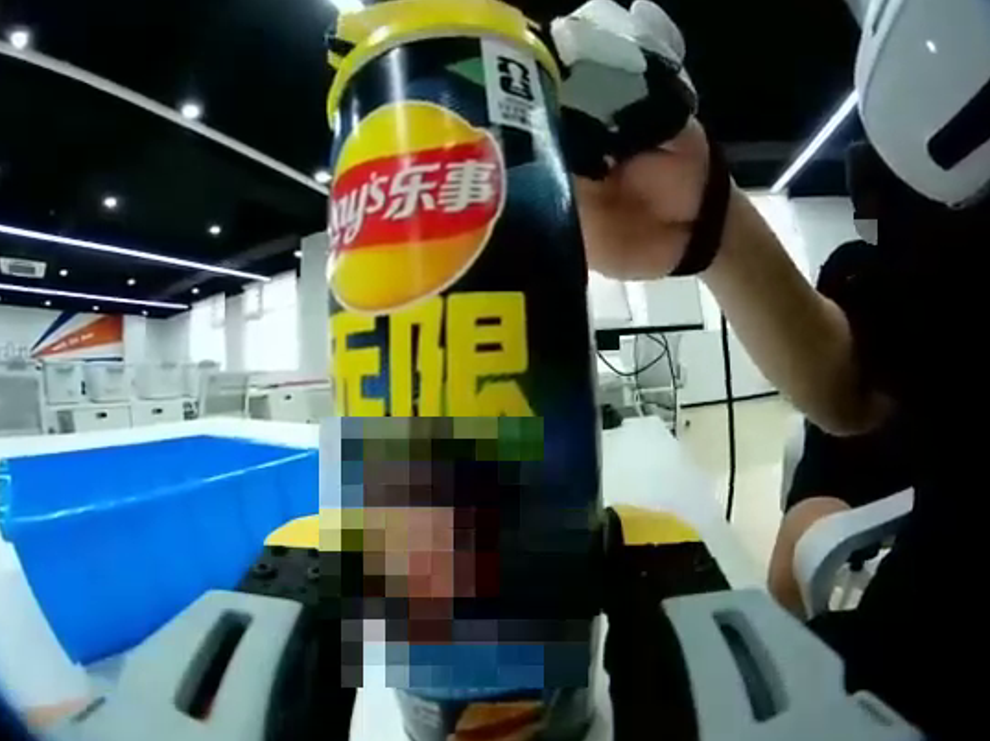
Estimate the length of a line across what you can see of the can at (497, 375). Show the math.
Real size ≈ 5.1 cm
Opposite edges: (335, 389), (594, 368)
Apparent size = sqrt((594 - 335)^2 + (389 - 368)^2) = 260 px
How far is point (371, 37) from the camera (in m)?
0.075
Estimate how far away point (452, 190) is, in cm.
6.9
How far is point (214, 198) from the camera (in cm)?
328.3
